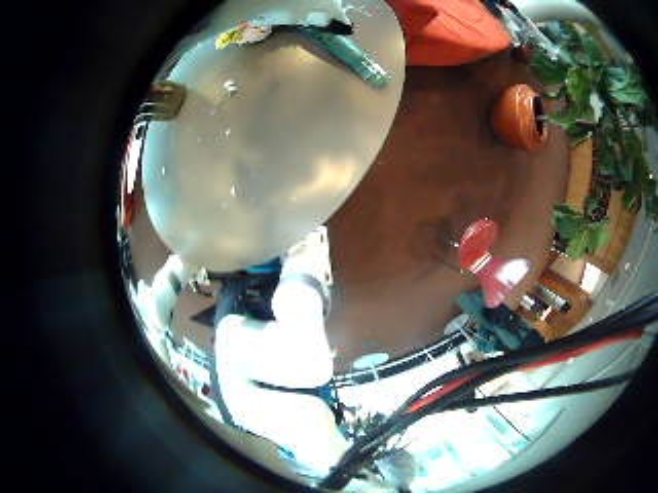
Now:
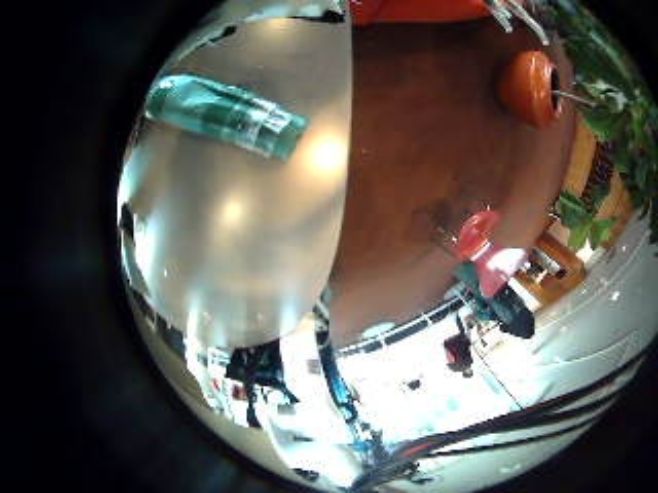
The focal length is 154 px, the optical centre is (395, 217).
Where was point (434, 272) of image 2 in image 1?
[436, 297]
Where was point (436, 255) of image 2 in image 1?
[438, 276]
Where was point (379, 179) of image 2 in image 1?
[390, 188]
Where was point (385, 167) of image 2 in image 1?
[396, 178]
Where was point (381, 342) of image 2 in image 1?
[373, 374]
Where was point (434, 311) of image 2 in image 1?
[434, 346]
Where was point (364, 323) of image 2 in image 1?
[358, 350]
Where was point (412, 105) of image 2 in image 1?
[420, 131]
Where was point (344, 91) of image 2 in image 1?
[400, 76]
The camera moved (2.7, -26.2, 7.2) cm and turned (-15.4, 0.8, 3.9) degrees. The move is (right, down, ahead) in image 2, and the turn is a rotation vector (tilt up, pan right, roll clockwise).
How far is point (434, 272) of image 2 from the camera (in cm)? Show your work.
Match in image 1: (436, 297)
Lens distortion: too large to triangulate
Depth ≈ 196.7 cm
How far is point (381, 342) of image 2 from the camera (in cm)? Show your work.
Match in image 1: (373, 374)
Lens distortion: too large to triangulate
Depth ≈ 245.2 cm
